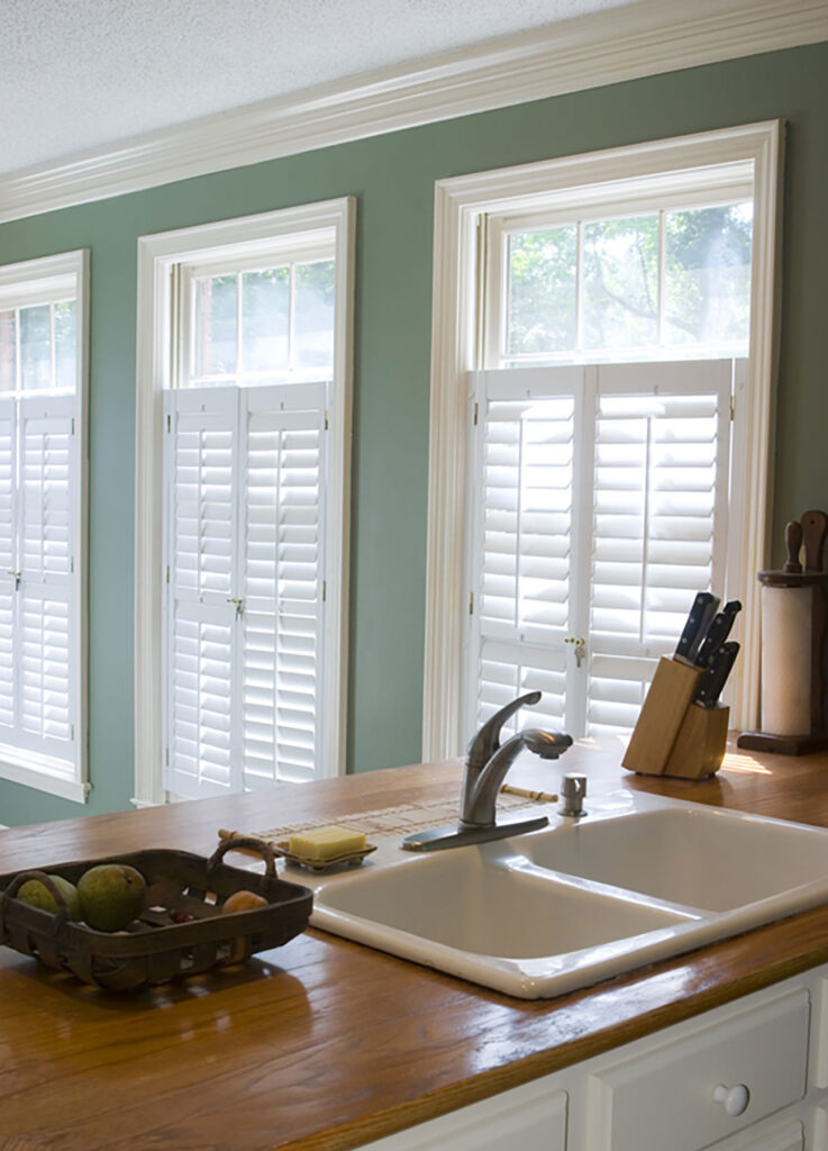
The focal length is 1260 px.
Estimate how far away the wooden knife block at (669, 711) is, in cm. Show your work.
Edge pixels: (692, 664), (649, 777)
True size ≈ 23.0 cm
Size in pixels = sqrt((692 - 649)^2 + (777 - 664)^2) = 121 px
Distance from the camera = focal length * true size / size in pixels = 1260 * 23.0 / 121 = 239.5 cm
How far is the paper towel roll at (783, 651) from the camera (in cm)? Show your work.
Edge pixels: (786, 587), (786, 736)
True size ≈ 32.3 cm
Size in pixels = 736 - 587 = 149 px
Distance from the camera = focal length * true size / size in pixels = 1260 * 32.3 / 149 = 273.1 cm
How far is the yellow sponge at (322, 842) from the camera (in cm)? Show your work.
Edge pixels: (288, 852), (365, 836)
True size ≈ 10.4 cm
Size in pixels = sqrt((365 - 288)^2 + (852 - 836)^2) = 79 px
Distance from the camera = focal length * true size / size in pixels = 1260 * 10.4 / 79 = 165.9 cm
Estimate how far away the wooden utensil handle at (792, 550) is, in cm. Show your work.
Edge pixels: (794, 520), (793, 573)
True size ≈ 11.9 cm
Size in pixels = sqrt((794 - 793)^2 + (573 - 520)^2) = 53 px
Distance from the camera = focal length * true size / size in pixels = 1260 * 11.9 / 53 = 282.9 cm
